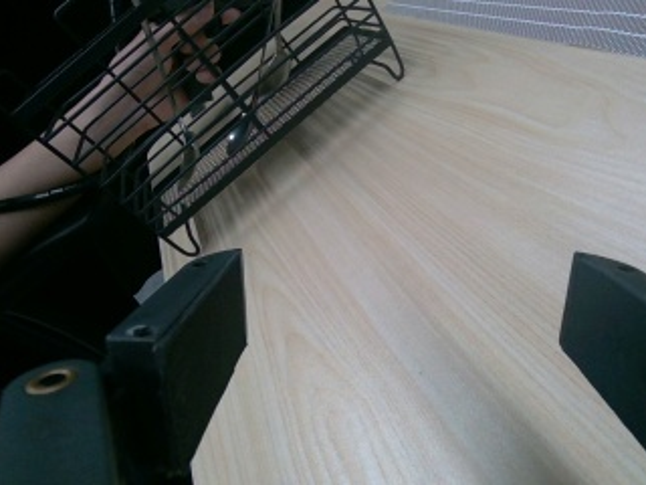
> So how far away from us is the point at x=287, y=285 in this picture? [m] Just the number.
0.240
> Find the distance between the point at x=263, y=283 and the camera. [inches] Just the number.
10.0
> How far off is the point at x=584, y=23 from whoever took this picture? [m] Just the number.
0.226
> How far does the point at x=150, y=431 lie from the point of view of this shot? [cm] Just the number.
6.8
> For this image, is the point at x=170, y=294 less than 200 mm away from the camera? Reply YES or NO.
YES
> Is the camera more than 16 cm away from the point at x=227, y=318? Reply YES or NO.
NO
